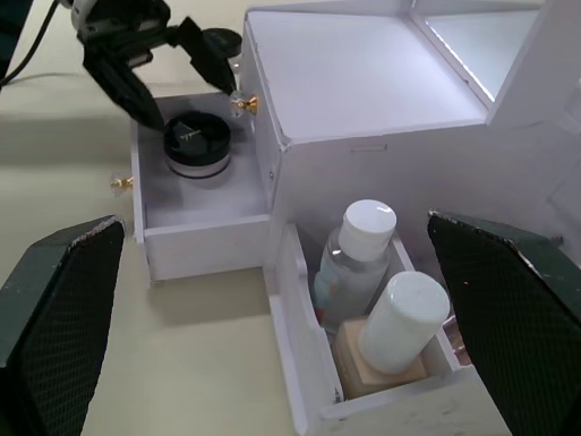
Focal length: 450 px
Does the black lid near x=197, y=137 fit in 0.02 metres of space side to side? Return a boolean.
False
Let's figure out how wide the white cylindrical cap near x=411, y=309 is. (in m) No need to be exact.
0.02 metres.
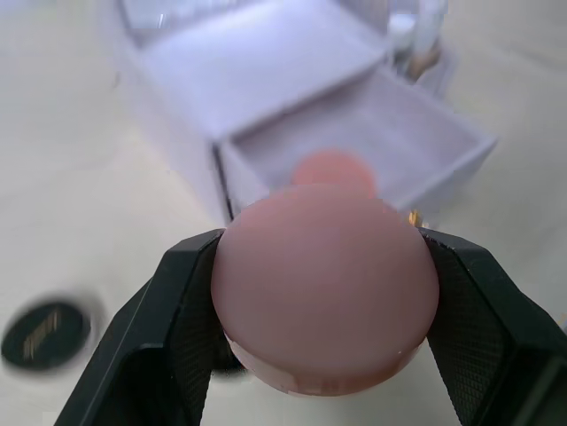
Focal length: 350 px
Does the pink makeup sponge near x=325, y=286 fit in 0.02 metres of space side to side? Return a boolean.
False
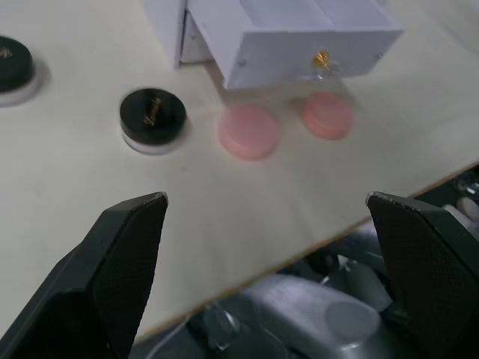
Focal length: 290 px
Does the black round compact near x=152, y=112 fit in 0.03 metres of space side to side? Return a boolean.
False
